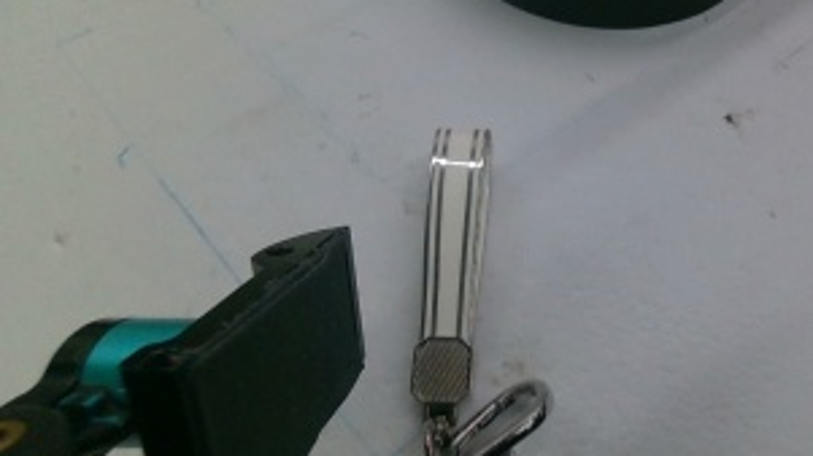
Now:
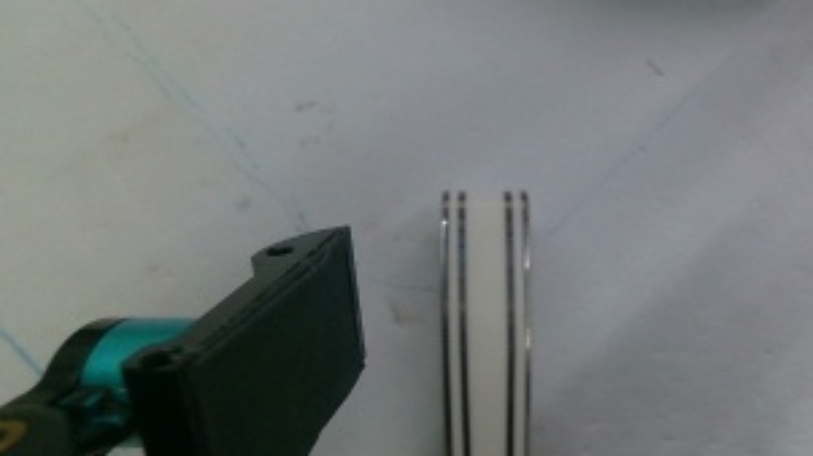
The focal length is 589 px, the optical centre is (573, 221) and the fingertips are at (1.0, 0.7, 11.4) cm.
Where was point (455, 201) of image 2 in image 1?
[442, 137]
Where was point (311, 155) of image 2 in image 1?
[365, 122]
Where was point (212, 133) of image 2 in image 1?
[308, 110]
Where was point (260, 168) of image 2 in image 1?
[334, 127]
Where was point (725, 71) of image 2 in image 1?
[638, 79]
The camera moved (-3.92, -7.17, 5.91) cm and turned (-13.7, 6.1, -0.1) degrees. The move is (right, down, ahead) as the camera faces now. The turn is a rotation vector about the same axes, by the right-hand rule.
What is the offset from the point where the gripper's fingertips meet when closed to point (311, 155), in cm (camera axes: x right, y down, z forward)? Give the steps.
In image 1: (365, 122)
Lens distortion: small
Corrected for the turn = (365, 122) rotated by (13.7, -6.1, 0.1) degrees = (272, -41)
Parallax in y = -41 - 155 = -196 px
Pixels from centre = -41 - 221 = -262 px
Depth = (focal length * move down - pixels from centre * move ahead) / parallax = (589 * (-7.17) - (-262) * 5.91) / (-196) = (-4223.13 - (-1548.42)) / (-196) = -2674.71 / (-196) = 13.6 cm
Right of the camera = (x - centre x) * depth / focal length = (311 - 573) * 13.6 / 589 = -6.0 cm
Down from the camera = (y - centre y) * depth / focal length = (155 - 221) * 13.6 / 589 = -1.5 cm
From the fingertips = (right, down, depth) - fingertips = (-6.0, -1.5, 13.6) - (1.0, 0.7, 11.4) = (-7.0, -2.2, 2.2) cm
Would the fingertips close on that exact spot? no
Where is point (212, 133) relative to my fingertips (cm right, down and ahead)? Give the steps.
In image 1: (308, 110)
Lens distortion: small
Corrected for the turn = (308, 110) rotated by (13.7, -6.1, 0.1) degrees = (203, -58)
Parallax in y = -58 - 133 = -191 px
Pixels from centre = -58 - 221 = -279 px
Depth = (focal length * move down - pixels from centre * move ahead) / parallax = (589 * (-7.17) - (-279) * 5.91) / (-191) = (-4223.13 - (-1648.89)) / (-191) = -2574.24 / (-191) = 13.5 cm
Right of the camera = (x - centre x) * depth / focal length = (212 - 573) * 13.5 / 589 = -8.3 cm
Down from the camera = (y - centre y) * depth / focal length = (133 - 221) * 13.5 / 589 = -2.0 cm
From the fingertips = (right, down, depth) - fingertips = (-8.3, -2.0, 13.5) - (1.0, 0.7, 11.4) = (-9.3, -2.7, 2.1) cm
Would the fingertips close on that exact spot? no
